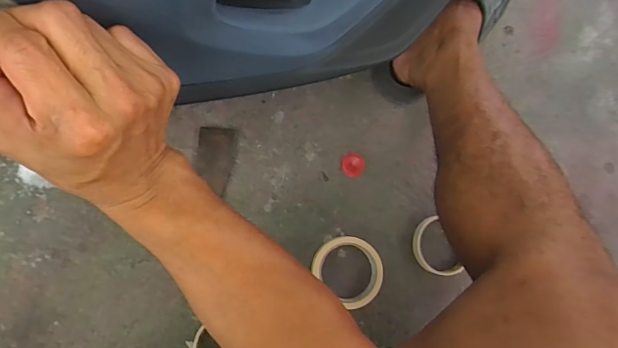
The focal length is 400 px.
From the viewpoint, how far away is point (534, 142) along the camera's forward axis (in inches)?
16.94

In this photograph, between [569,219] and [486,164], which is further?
[486,164]

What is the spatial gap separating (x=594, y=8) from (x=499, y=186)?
497mm

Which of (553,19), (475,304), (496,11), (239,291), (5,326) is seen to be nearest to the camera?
(239,291)

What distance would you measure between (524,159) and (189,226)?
1.107ft

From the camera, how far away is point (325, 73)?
402 millimetres

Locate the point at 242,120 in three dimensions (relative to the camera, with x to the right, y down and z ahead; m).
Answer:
(-0.096, -0.077, 0.584)

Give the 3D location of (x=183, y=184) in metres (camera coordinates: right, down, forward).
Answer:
(-0.086, 0.007, 0.275)

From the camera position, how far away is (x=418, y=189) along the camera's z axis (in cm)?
60.6

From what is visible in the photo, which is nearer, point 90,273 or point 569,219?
point 569,219

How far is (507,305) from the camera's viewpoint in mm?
332

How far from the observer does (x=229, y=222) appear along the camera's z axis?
0.926ft

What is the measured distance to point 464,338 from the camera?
13.39 inches

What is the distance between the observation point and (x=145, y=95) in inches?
8.68

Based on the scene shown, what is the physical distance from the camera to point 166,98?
0.241m

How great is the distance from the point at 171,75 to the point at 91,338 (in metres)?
0.441

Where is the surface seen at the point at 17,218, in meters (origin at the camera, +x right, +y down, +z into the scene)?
(-0.385, 0.059, 0.531)

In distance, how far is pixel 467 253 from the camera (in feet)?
1.331

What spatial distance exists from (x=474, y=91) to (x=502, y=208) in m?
0.159

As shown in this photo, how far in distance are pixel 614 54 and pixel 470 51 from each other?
361 mm

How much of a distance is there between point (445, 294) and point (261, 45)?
436 millimetres

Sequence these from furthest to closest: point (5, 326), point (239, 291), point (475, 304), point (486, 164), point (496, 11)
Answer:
point (496, 11), point (5, 326), point (486, 164), point (475, 304), point (239, 291)

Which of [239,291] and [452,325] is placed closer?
[239,291]
